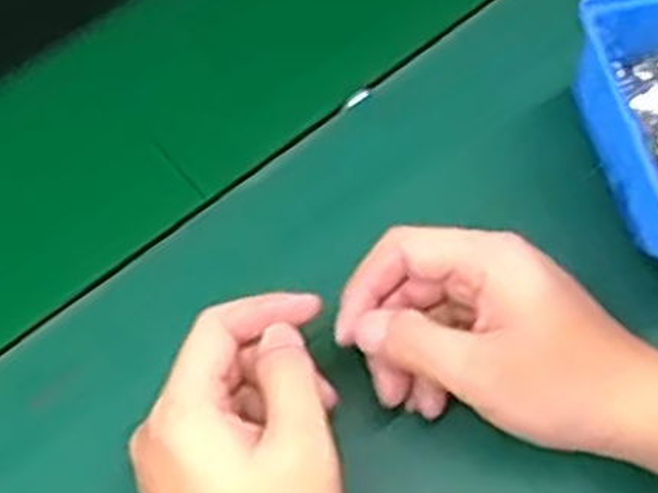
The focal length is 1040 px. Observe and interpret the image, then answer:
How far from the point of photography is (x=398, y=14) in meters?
1.179

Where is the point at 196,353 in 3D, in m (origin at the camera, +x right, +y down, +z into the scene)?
(-0.050, 0.040, 0.395)

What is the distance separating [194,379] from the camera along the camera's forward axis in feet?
1.273

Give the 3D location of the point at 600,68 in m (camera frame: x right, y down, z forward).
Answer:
(0.121, -0.080, 0.460)

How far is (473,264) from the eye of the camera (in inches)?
15.78

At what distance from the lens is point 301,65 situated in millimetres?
1223

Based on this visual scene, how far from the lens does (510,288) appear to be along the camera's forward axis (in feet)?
1.298

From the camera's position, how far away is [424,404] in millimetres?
430

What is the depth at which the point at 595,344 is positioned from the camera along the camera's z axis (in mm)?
394

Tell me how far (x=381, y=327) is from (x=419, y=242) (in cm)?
3.7

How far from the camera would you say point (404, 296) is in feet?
1.399

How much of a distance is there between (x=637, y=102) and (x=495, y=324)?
181 mm

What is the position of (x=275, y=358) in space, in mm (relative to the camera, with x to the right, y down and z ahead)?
(-21, 43, 404)

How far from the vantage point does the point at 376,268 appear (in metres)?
0.414
